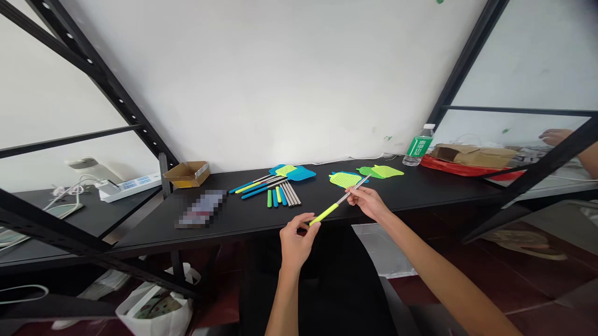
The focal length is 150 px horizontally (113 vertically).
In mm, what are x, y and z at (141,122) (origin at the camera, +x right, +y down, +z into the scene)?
(-535, -202, 497)

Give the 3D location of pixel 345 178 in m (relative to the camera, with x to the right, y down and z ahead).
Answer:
(0.167, 0.053, 0.571)

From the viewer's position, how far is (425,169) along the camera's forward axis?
65.4 centimetres

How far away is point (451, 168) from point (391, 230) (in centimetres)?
48.1

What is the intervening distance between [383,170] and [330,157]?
238mm

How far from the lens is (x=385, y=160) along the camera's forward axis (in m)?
0.747

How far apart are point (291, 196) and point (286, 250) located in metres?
0.203

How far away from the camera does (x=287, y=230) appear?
31.8cm

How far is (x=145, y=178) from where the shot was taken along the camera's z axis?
0.613m

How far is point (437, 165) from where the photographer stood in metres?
0.610

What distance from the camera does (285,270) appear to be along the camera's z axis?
29.2 centimetres

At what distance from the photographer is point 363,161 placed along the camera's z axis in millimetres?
739

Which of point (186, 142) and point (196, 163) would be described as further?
point (196, 163)

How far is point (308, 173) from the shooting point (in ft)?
2.008

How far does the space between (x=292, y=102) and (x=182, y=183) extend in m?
0.600

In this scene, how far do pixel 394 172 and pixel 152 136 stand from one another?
94.9 cm

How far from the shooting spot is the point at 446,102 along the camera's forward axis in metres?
0.601

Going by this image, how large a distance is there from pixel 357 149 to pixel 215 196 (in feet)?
2.161

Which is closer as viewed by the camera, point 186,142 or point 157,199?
point 157,199

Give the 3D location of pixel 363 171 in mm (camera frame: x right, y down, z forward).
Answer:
(261, 16, 629)
